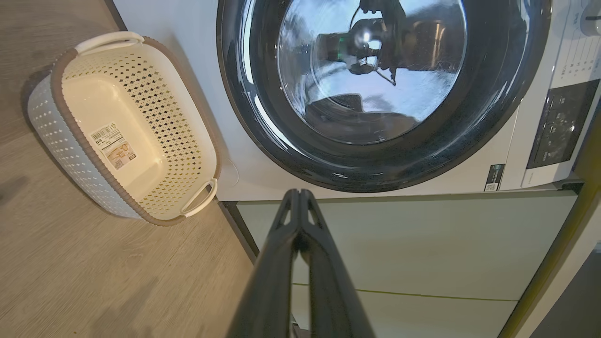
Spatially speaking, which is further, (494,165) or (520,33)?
(494,165)

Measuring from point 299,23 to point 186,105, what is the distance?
27.3cm

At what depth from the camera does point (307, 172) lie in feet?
1.543

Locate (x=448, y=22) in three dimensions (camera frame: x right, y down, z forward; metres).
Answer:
(0.218, -0.207, 0.328)

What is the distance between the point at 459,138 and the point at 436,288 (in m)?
0.501

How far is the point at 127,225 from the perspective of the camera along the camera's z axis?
447mm

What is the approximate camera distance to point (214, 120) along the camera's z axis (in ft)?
1.692

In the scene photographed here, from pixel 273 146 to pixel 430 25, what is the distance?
1.075ft

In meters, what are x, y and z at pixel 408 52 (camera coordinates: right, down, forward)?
(0.175, -0.179, 0.367)

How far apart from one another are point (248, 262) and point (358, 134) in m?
0.656

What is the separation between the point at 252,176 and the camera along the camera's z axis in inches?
22.84

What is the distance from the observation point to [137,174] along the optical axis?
0.473 metres

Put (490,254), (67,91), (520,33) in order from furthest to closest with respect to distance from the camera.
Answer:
(490,254)
(67,91)
(520,33)

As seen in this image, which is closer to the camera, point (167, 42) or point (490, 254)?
point (167, 42)

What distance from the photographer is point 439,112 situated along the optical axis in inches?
15.53

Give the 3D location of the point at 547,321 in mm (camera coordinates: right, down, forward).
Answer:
(670, 432, 569)

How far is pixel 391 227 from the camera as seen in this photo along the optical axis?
0.560 metres

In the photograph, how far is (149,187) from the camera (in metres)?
0.488

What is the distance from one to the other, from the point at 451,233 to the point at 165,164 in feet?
2.223

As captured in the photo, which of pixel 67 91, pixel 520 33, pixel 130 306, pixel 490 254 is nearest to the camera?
pixel 520 33

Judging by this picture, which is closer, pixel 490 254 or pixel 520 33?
pixel 520 33

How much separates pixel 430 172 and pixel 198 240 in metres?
0.586

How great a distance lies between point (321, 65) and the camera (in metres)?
0.410
